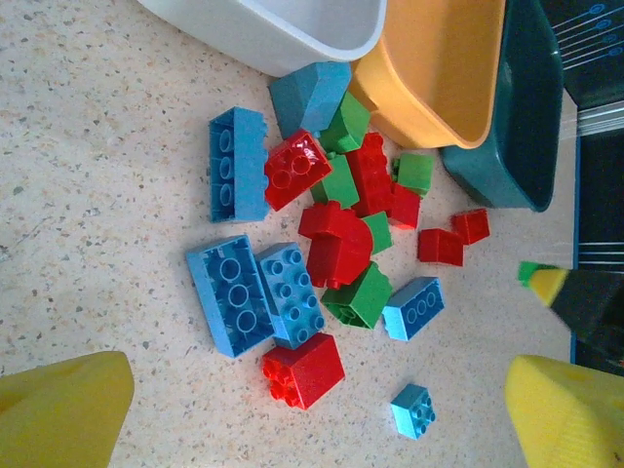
Input: Which is closer to the tips of the gripper's fingers, the orange-yellow container seen at [425, 83] or the blue brick seen at [224, 272]?
Output: the blue brick
Input: Which object is closer to the gripper's fingertips, the green lego seen at [356, 304] or the blue lego seen at [239, 155]?
Output: the blue lego
